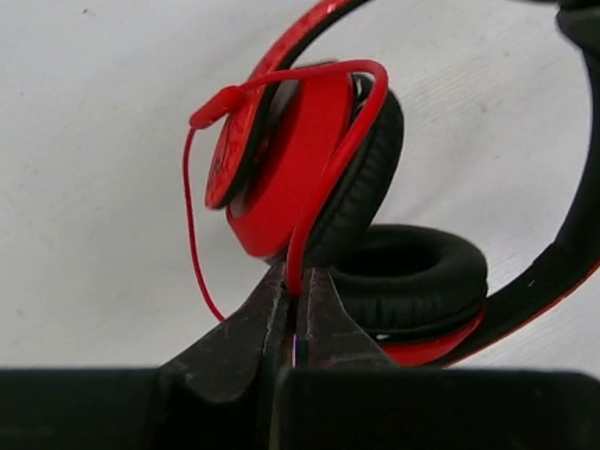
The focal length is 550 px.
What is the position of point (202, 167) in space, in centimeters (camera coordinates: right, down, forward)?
(-8.0, -4.7, 45.4)

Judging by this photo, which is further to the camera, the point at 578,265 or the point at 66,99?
the point at 66,99

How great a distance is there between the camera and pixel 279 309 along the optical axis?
0.111m

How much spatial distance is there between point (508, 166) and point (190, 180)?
10.15 inches

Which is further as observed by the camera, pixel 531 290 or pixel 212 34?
pixel 212 34

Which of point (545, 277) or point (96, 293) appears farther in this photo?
point (96, 293)

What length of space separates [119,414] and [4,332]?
0.510m

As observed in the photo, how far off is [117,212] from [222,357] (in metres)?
0.405

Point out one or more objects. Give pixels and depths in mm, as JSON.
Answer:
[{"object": "headphones", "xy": [305, 142], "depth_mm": 198}]

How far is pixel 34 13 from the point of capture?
468mm

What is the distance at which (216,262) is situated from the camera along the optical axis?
0.455 metres

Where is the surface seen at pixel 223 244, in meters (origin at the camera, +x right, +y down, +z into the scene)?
(-0.063, 0.016, 0.454)

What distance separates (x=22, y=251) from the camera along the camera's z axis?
47.4 cm

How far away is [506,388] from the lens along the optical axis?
0.034 m

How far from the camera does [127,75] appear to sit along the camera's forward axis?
460 mm

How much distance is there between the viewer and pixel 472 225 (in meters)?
0.430

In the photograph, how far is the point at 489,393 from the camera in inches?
1.32

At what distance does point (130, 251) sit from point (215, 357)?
0.399 meters
